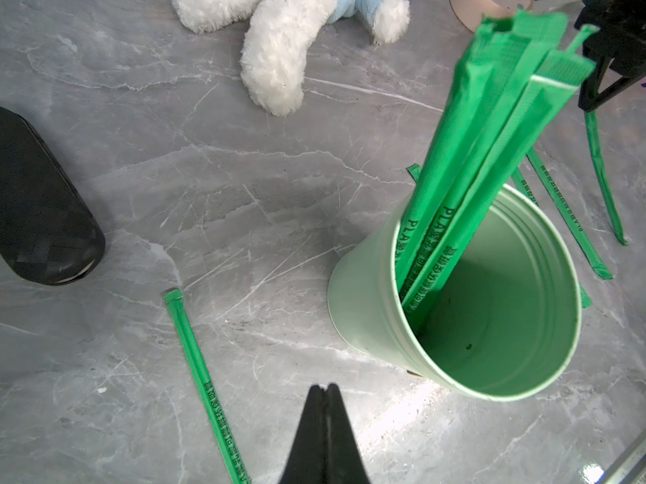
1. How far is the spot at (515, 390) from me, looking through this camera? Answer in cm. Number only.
12.6
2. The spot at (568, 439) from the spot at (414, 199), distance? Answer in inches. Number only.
13.2
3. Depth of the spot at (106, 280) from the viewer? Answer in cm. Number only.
24.5
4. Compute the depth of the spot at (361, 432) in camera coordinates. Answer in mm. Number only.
246
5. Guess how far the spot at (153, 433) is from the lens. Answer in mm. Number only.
223
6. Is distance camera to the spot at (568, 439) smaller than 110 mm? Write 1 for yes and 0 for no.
0
